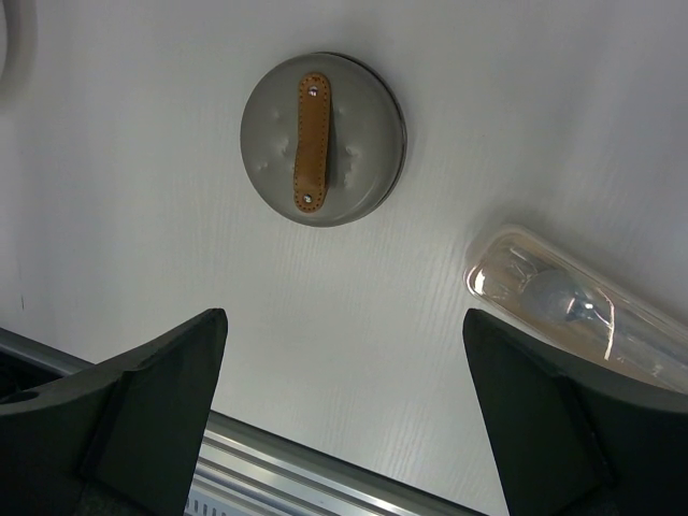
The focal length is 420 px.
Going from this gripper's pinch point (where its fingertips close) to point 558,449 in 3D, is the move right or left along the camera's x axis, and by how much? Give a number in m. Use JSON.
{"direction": "right", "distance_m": 0.044}

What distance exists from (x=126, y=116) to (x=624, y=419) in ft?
1.169

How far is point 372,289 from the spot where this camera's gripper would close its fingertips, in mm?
157

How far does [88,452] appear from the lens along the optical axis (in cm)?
7.1

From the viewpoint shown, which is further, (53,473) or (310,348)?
(310,348)

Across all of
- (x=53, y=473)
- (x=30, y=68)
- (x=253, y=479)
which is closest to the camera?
(x=53, y=473)

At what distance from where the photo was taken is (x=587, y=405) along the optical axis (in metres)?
0.073

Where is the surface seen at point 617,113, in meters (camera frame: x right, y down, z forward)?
(0.147, -0.082, 0.228)

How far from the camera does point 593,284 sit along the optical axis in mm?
244

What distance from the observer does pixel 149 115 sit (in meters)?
0.311

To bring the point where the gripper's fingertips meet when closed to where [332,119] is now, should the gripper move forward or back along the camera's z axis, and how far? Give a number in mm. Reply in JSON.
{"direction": "forward", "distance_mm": 99}

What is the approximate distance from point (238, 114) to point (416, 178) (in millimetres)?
131

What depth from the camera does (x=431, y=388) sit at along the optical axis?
1.044ft

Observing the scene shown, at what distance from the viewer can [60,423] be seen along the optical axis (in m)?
0.064

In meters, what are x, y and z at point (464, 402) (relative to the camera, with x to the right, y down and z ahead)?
(0.087, 0.105, 0.314)

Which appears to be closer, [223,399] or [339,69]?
[339,69]

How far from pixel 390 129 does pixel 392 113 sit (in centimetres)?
1.0

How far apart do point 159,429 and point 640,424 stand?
9.5cm

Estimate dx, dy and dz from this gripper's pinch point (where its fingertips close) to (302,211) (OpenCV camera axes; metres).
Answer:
(-0.028, -0.053, 0.125)

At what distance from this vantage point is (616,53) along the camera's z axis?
0.220 metres

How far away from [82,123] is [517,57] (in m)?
0.321

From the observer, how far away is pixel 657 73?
217 millimetres

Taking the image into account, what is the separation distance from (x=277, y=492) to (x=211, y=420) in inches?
3.74

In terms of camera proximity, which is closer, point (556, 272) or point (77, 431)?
point (77, 431)

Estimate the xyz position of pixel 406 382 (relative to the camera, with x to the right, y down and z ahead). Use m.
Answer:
(0.045, 0.092, 0.323)

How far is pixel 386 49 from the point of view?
0.251 m

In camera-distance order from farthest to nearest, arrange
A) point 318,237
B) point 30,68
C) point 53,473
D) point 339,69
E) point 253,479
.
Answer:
point 253,479
point 30,68
point 318,237
point 339,69
point 53,473
